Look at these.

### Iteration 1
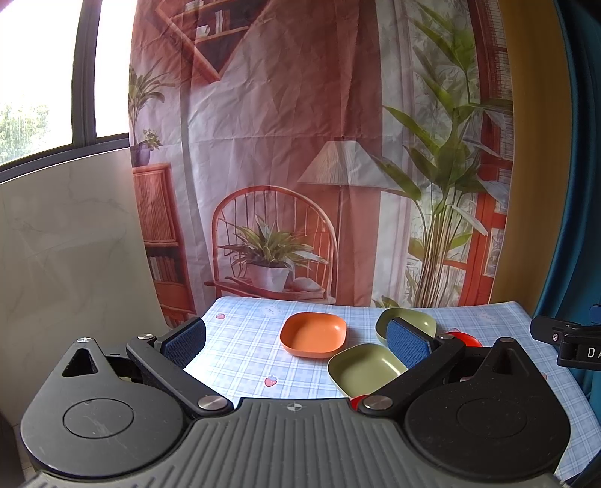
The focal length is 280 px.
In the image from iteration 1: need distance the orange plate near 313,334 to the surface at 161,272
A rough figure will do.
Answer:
70 centimetres
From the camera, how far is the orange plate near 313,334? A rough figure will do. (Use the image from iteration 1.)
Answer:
67 centimetres

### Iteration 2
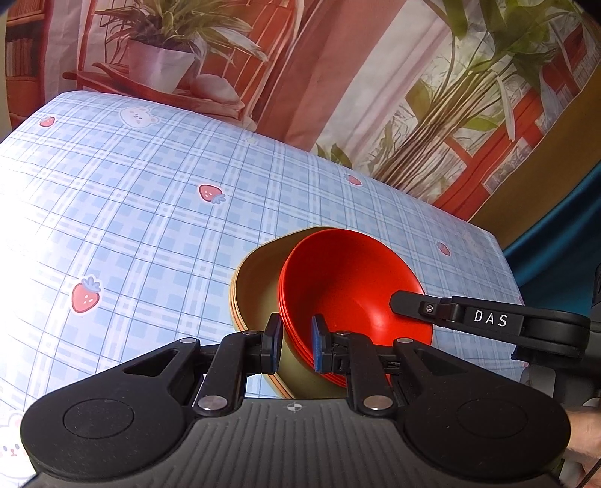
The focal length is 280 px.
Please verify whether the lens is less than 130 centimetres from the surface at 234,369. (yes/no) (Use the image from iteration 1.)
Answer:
yes
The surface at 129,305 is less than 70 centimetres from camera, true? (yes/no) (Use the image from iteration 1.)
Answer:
no
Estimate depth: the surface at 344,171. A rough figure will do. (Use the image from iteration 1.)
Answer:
73 centimetres
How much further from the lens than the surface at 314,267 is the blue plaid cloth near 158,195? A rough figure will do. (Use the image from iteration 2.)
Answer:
5 centimetres
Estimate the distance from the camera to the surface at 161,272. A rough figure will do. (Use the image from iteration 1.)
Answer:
104 centimetres
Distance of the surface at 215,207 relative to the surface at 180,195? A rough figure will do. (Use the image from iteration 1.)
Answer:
14 centimetres
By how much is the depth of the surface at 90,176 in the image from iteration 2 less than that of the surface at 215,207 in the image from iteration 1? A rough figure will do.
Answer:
65 centimetres
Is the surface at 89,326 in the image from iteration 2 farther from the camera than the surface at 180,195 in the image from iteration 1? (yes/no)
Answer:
no
